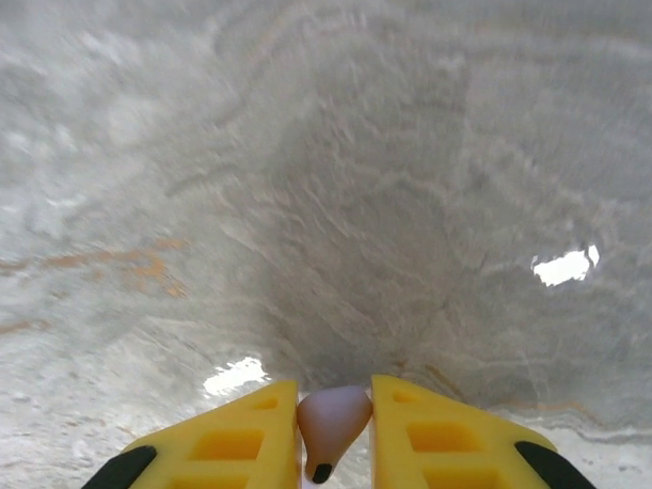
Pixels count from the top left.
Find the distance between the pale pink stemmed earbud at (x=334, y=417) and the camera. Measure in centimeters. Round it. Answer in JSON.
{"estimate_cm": 9}
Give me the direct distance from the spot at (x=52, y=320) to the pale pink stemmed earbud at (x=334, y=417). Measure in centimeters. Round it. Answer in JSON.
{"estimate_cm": 7}
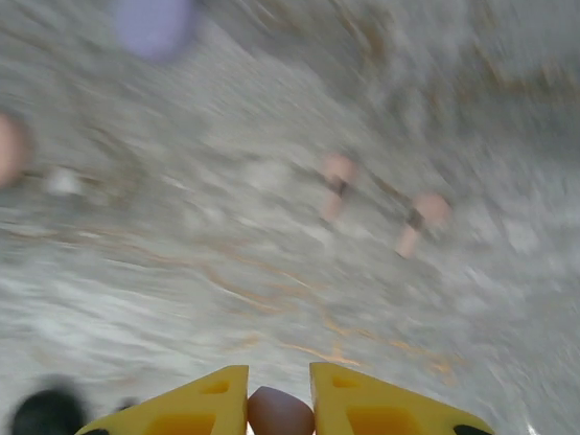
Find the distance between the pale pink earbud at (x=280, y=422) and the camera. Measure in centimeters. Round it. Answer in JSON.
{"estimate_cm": 9}
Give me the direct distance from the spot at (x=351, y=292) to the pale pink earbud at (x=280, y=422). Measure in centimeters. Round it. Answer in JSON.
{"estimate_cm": 12}
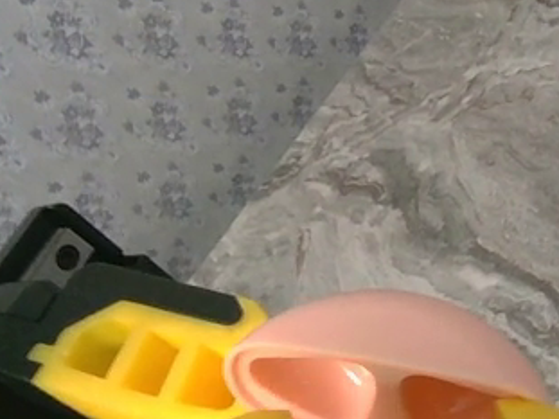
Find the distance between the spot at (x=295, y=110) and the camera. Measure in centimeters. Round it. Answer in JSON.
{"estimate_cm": 83}
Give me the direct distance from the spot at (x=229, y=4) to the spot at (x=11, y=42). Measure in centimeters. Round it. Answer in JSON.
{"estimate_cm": 22}
